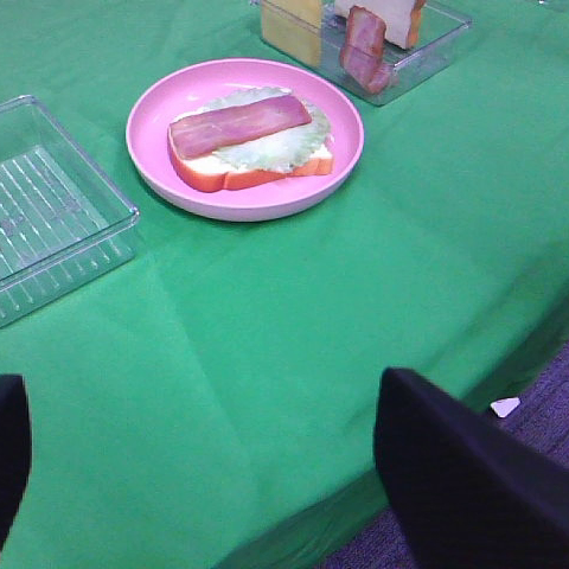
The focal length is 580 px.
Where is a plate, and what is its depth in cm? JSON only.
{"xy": [185, 89], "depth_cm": 58.0}
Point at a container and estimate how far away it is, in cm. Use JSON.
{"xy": [27, 222], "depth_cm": 49.3}
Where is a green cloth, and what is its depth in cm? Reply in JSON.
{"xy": [200, 382], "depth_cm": 39.6}
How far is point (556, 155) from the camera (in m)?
0.54
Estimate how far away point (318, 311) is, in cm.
43.1
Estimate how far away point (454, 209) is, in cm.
49.6
